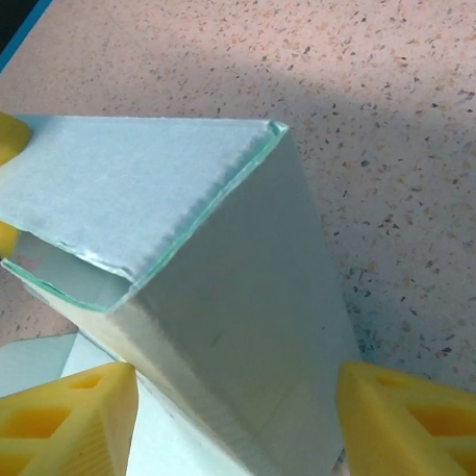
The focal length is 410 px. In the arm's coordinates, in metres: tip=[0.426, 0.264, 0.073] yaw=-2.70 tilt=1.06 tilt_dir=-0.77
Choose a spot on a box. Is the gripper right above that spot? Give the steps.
Box: at (228, 289)
Going straight down, the gripper lands at: (235, 381)
Offset right in the image ≈ 0.014 m
Offset up in the image ≈ 0.012 m
Image right, in the arm's axes = (cos(yaw), sin(yaw)) = (cos(-2.70), sin(-2.70)) = (-0.904, -0.427)
Image up, in the arm's axes = (-sin(yaw), cos(yaw)) = (0.427, -0.904)
Move = offset right × image right + offset up × image up = 0.014 × (-0.904, -0.427) + 0.012 × (0.427, -0.904) = (-0.008, -0.017) m
New position = tip + move = (0.426, 0.264) + (-0.008, -0.017) = (0.418, 0.247) m
Distance to move = √((-0.008)² + (-0.017)²) = 0.019 m
Lined up (within 0.02 m)? 0.019 < 0.02, so yes
